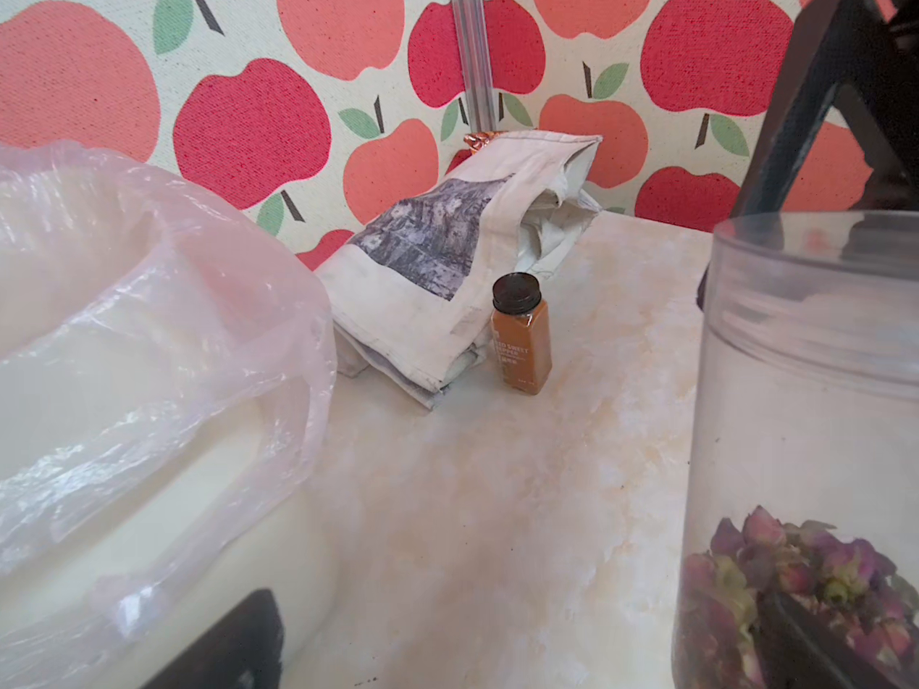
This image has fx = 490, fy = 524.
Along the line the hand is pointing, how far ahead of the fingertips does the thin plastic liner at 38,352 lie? 7.0cm
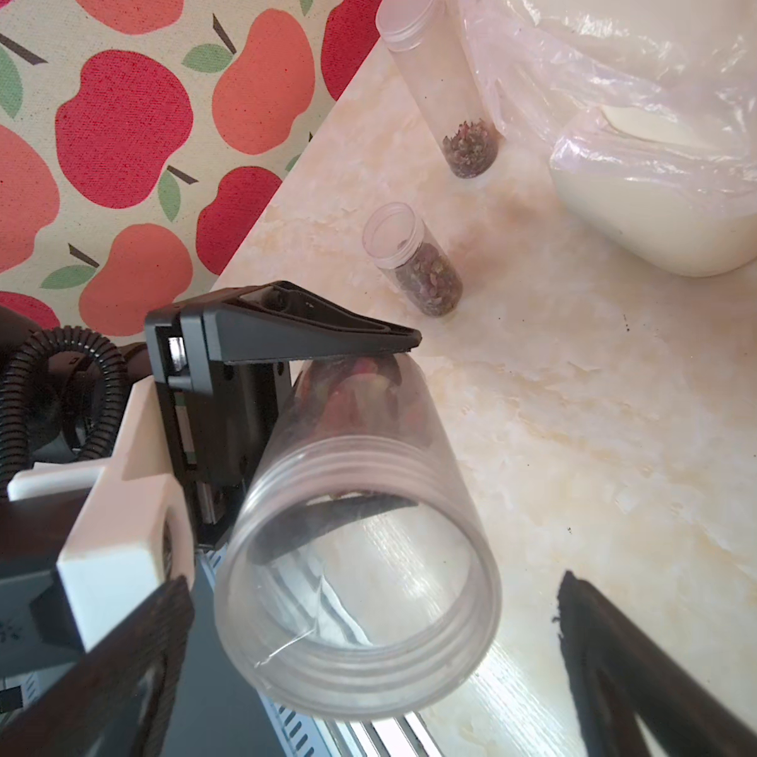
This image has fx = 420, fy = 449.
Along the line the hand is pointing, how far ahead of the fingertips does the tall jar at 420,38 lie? 35.3cm
